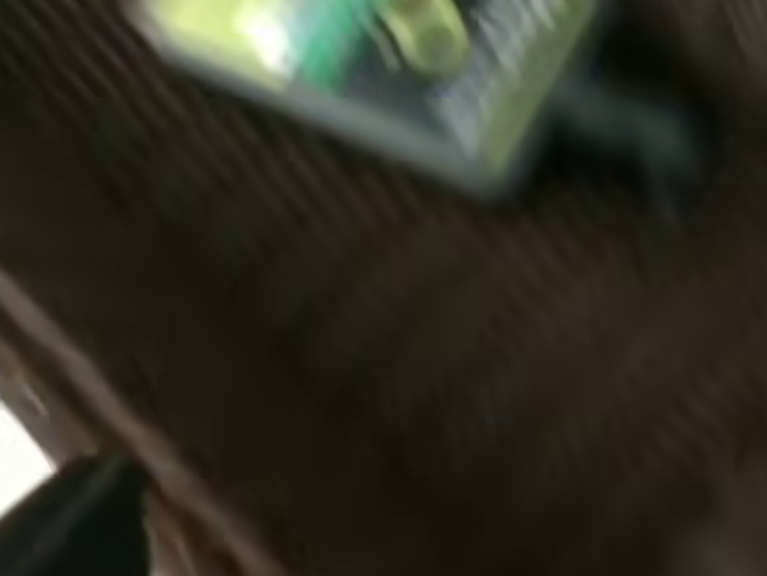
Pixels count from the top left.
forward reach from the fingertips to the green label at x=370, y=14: 0.20 m.
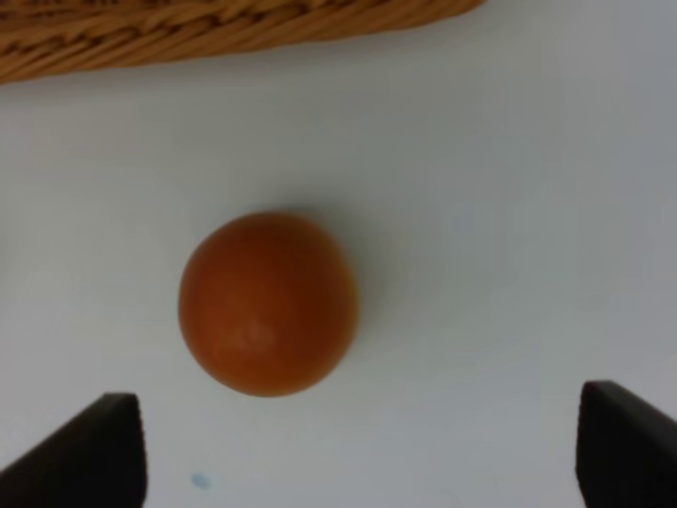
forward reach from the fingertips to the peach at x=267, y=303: 0.09 m.
